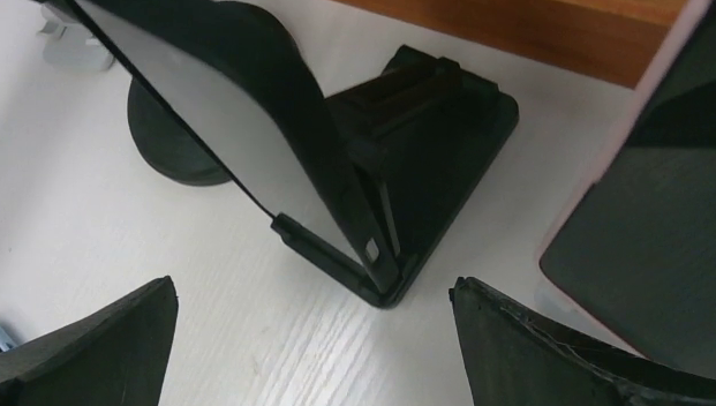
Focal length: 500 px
Which is more close to camera, the surface at [594, 348] or the surface at [91, 38]?
The surface at [594, 348].
Estimate how far from the lens the surface at [688, 283] is. Don't use digits.
Thirteen centimetres.
what depth is the surface at [383, 262] at
Don't use digits.
Nineteen centimetres.
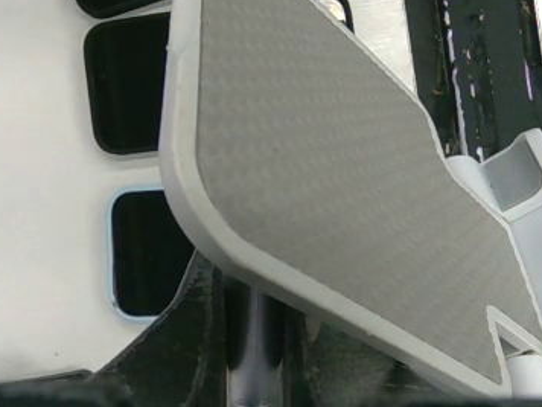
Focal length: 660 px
Which is more close to camera, the surface at [204, 76] or the surface at [151, 70]?
The surface at [204, 76].
Estimate how far from the lens the surface at [427, 334] is. Don't use digits.
Nine centimetres.
what depth is the surface at [452, 185] at
Don't use digits.
Thirteen centimetres.
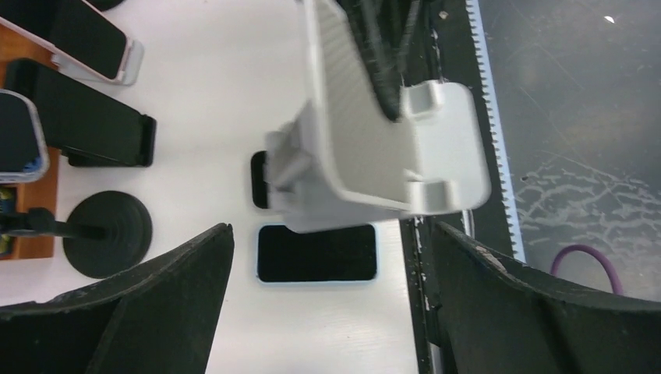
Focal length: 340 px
Which is more close to camera, the surface at [291, 188] or the surface at [362, 171]?
The surface at [362, 171].
Estimate how far from the lens the surface at [213, 79] is. Don't use digits.
Forty-seven centimetres.
what depth is the surface at [51, 280] at
Don't use digits.
Forty-three centimetres.
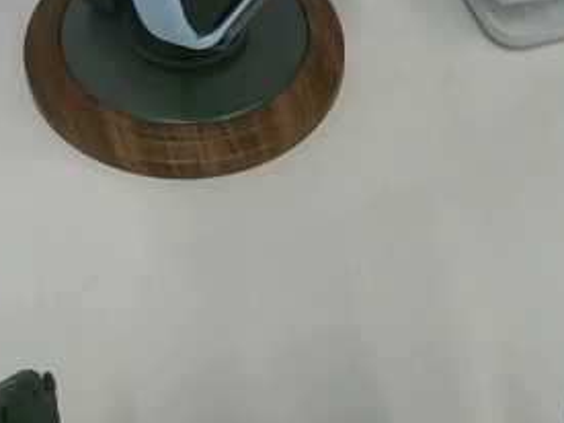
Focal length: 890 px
Estimate how far from the lens the surface at [286, 380] is. Don't use digits.
Twenty-one centimetres.
what depth is the surface at [226, 185] at
Don't use digits.
Twenty-five centimetres.
